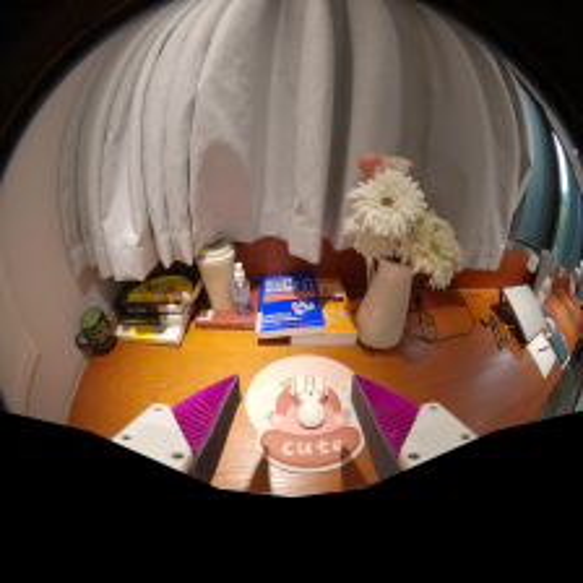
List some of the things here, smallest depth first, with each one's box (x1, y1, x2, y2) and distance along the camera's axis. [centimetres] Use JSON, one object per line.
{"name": "white flower", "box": [344, 169, 427, 239], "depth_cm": 29.0}
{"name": "white flower", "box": [411, 211, 463, 289], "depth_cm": 30.8}
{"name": "white computer mouse", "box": [297, 401, 325, 429], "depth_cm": 33.3}
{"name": "white flower", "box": [354, 232, 398, 258], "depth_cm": 35.6}
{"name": "white flower vase", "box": [354, 260, 414, 349], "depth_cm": 45.0}
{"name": "stacked book", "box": [112, 265, 203, 346], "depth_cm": 48.0}
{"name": "clear plastic bottle", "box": [234, 263, 252, 315], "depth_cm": 48.5}
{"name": "stacked book", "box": [255, 271, 357, 346], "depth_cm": 50.4}
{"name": "stacked book", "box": [193, 289, 260, 331], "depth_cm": 52.4}
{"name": "blue book", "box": [255, 271, 325, 338], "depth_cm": 53.1}
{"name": "black cable", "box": [406, 284, 476, 344], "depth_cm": 57.2}

